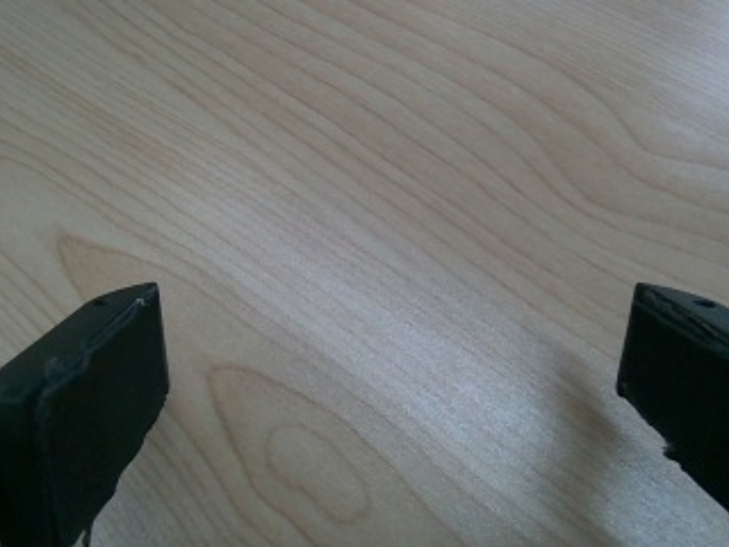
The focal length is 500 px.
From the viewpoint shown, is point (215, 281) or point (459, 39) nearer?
point (215, 281)

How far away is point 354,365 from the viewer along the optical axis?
0.112 m

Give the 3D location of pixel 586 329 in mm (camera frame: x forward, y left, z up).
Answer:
(115, -51, -13)

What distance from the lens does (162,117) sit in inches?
5.75

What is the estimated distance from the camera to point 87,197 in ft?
0.438

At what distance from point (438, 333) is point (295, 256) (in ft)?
0.132

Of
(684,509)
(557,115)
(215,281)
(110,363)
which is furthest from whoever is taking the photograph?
(557,115)

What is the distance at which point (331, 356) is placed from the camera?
0.113 metres

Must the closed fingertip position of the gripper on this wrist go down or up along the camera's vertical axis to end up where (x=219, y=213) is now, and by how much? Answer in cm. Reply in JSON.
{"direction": "up", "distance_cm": 2.2}

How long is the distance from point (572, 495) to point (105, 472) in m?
0.086

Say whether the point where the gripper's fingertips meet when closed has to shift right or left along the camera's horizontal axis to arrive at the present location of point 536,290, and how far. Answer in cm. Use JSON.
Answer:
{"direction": "right", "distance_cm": 3.6}

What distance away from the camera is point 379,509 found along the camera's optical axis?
3.89 inches

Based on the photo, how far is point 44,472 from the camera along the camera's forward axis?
0.178ft

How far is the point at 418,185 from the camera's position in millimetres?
134

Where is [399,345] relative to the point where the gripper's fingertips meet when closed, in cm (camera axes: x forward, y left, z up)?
(0.1, -0.3, -1.0)

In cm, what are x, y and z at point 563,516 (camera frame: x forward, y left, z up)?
(9.8, -3.9, -4.8)

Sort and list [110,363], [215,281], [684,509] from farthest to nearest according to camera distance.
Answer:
1. [215,281]
2. [684,509]
3. [110,363]

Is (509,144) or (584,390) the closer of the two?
(584,390)

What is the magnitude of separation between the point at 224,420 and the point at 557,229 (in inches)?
3.65

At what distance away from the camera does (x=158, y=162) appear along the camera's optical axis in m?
0.138

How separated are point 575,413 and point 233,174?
10.4 centimetres

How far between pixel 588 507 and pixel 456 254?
61mm

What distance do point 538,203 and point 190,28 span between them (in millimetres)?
127

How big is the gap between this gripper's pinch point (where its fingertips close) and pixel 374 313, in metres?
0.006

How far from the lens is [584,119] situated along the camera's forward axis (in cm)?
14.4

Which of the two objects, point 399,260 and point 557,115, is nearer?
point 399,260

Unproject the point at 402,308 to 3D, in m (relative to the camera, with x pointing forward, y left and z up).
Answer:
(0.118, -0.009, -0.008)
